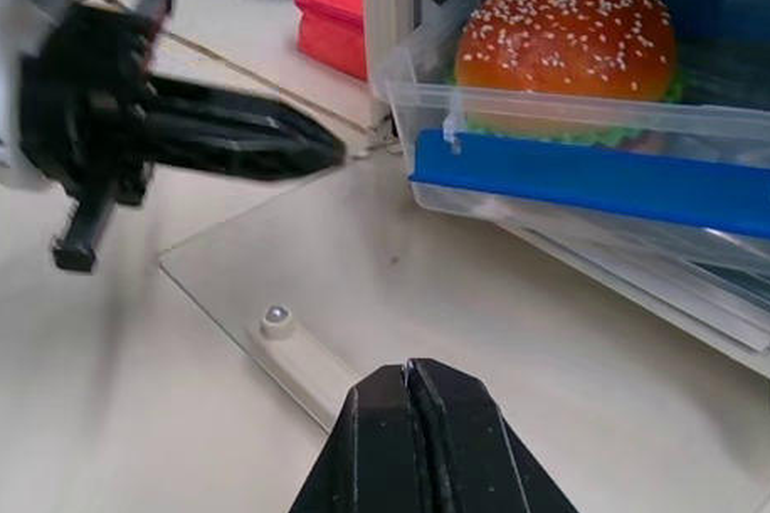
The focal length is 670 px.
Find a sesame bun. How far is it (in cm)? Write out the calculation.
Location: (570, 29)
Edges: (467, 21), (673, 35)
Size in pixels = sqrt((673 - 467)**2 + (35 - 21)**2) = 206 px
Real size ~ 8.3 cm
Distance from the camera = focal length * real size / size in pixels = 670 * 8.3 / 206 = 27.0 cm
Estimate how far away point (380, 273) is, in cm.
31.9
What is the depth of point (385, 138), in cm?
40.5
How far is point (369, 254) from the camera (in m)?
0.331
